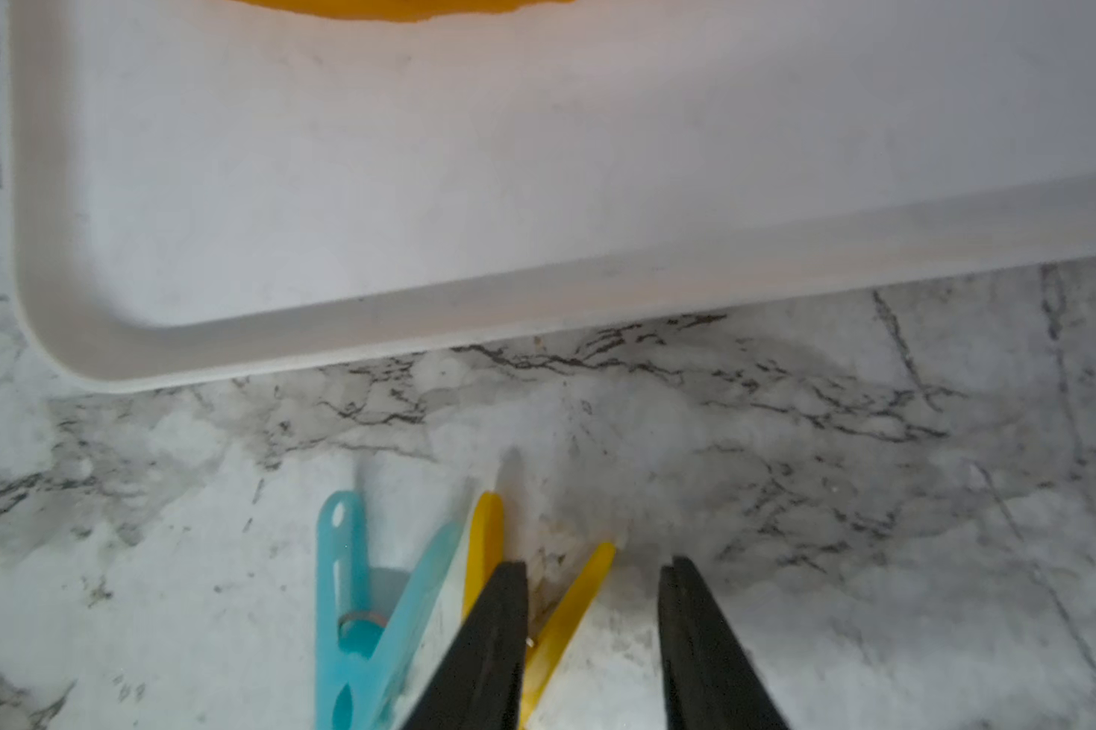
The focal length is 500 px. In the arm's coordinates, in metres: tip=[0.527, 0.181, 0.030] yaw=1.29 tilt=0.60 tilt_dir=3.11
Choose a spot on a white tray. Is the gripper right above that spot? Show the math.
White tray: at (956, 74)
Going straight down, the gripper lands at: (603, 573)
Error right in the picture: about 0.072 m
Error up in the picture: about 0.095 m
Picture right, in the arm's axes = (cos(yaw), sin(yaw)) = (cos(1.29), sin(1.29)) = (0.277, 0.961)
Picture up, in the arm's axes = (-sin(yaw), cos(yaw)) = (-0.961, 0.277)
Move = error right * picture right + error up * picture up = 0.072 * (0.277, 0.961) + 0.095 * (-0.961, 0.277) = (-0.071, 0.096) m
Goal = tip + move = (0.527, 0.181) + (-0.071, 0.096) = (0.456, 0.277) m
Distance to move = sqrt((-0.071)^2 + 0.096^2) = 0.119 m
Lined up (within 0.02 m)? 0.119 >= 0.02, so no
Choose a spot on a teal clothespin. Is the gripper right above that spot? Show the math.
Teal clothespin: at (364, 643)
Going straight down, the gripper lands at: (603, 573)
Error right in the picture: about -0.051 m
Error up in the picture: about -0.015 m
Picture right, in the arm's axes = (cos(yaw), sin(yaw)) = (cos(1.29), sin(1.29)) = (0.277, 0.961)
Picture up, in the arm's axes = (-sin(yaw), cos(yaw)) = (-0.961, 0.277)
Move = error right * picture right + error up * picture up = -0.051 * (0.277, 0.961) + (-0.015) * (-0.961, 0.277) = (0.000, -0.053) m
Goal = tip + move = (0.527, 0.181) + (0.000, -0.053) = (0.527, 0.128) m
Distance to move = sqrt(0.000^2 + (-0.053)^2) = 0.053 m
Lined up (within 0.02 m)? 0.053 >= 0.02, so no
